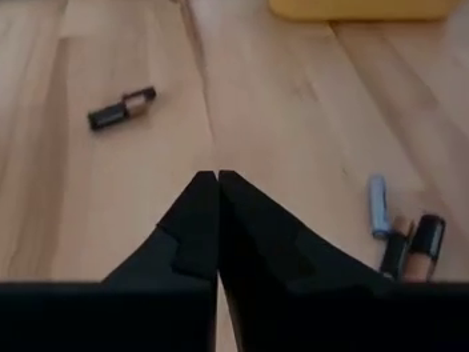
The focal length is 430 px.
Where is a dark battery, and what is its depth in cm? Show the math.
Position in the image: (121, 111)
Opposite edges: (89, 124), (156, 93)
Span in pixels = sqrt((156 - 89)^2 + (124 - 93)^2) = 74 px
Actual span: about 6.3 cm
Distance from the camera = focal length * actual span / span in pixels = 430 * 6.3 / 74 = 36.6 cm
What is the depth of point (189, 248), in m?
0.067
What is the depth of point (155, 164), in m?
0.317
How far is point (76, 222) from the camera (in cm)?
28.6
